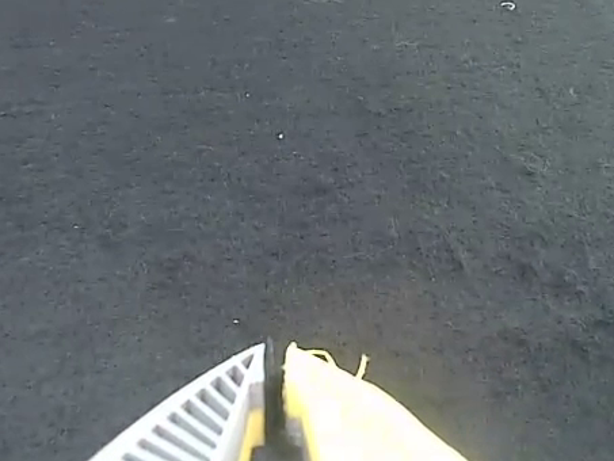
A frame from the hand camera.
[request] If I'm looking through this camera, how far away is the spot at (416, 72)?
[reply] 9 in
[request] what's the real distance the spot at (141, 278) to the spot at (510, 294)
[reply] 4 in
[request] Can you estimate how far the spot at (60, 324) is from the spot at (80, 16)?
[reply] 5 in
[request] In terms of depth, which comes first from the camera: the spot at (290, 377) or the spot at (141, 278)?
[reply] the spot at (290, 377)
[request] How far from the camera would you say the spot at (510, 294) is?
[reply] 8 in
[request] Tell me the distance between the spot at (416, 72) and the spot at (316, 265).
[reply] 4 in
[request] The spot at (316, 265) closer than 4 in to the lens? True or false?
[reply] false
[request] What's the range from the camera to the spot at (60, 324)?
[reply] 7 in
